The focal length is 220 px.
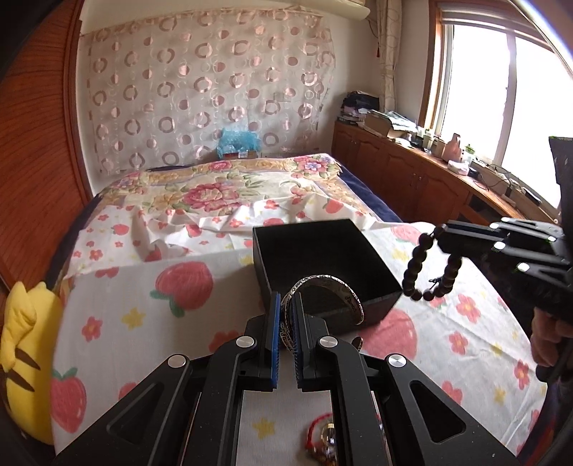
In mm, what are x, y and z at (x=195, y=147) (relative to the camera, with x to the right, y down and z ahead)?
(-805, -855, 1712)

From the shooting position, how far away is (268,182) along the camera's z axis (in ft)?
3.633

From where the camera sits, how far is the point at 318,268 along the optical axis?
0.934 feet

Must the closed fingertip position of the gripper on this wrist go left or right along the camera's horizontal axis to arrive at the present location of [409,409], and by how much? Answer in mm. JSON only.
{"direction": "right", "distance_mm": 35}

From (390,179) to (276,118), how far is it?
3.714ft

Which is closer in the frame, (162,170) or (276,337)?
(276,337)

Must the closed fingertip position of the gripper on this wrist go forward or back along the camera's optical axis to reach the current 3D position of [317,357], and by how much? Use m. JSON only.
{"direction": "back", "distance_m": 0.055}

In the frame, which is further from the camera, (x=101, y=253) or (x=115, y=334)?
(x=101, y=253)

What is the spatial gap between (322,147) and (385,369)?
2.316 m

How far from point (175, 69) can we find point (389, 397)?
6.799ft

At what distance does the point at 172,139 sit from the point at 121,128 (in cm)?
52.1

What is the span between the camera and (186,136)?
1615mm

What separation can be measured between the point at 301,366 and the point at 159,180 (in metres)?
1.274

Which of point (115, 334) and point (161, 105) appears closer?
point (115, 334)

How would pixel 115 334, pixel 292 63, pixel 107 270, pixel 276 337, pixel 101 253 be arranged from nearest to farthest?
pixel 276 337
pixel 115 334
pixel 107 270
pixel 101 253
pixel 292 63

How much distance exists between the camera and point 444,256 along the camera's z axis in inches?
12.93

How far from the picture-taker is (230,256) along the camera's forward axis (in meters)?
0.291

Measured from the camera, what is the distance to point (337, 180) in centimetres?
120.0

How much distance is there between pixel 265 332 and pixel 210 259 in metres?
0.217

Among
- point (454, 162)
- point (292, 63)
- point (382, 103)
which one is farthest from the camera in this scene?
point (382, 103)

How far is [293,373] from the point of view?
0.179 m

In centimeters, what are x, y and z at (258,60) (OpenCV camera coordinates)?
(-23.9, -155.9, 137.8)

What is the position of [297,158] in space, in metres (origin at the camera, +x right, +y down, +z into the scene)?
(0.075, -0.546, 1.349)

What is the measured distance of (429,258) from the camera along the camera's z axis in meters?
0.321

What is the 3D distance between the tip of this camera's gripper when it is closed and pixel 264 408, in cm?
11.0

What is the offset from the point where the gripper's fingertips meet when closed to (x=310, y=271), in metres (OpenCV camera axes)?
(0.031, 0.001, 0.151)

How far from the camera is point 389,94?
60.27 inches
